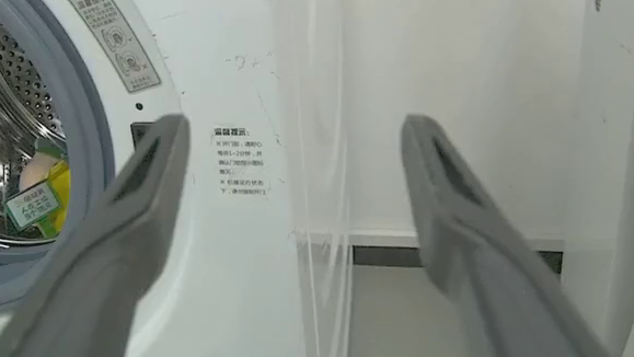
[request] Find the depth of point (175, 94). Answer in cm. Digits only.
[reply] 34.7
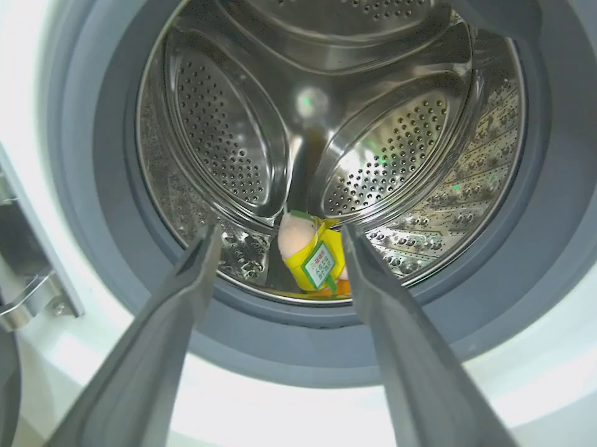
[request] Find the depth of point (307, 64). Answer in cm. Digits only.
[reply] 48.8
